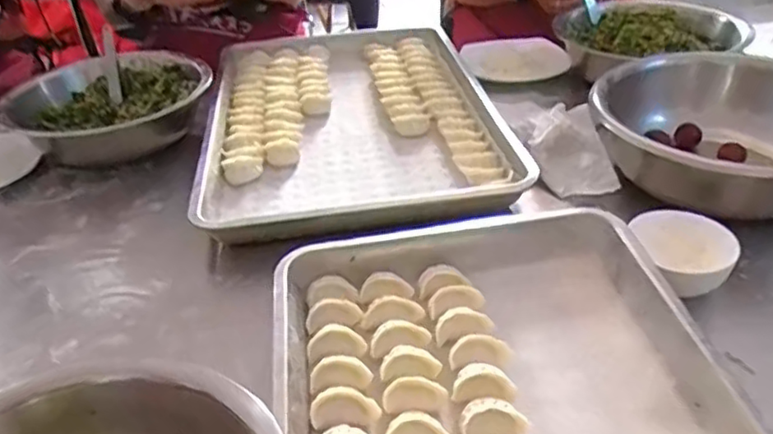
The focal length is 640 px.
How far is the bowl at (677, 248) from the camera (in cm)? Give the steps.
Endpoints: (650, 210), (709, 292)
Physical span ≈ 9.7 cm
Apparent span = √((709 − 650)² + (292 − 210)²) = 101 px
Distance from the camera = focal length × physical span ÷ apparent span = 640 × 9.7 ÷ 101 = 61.5 cm
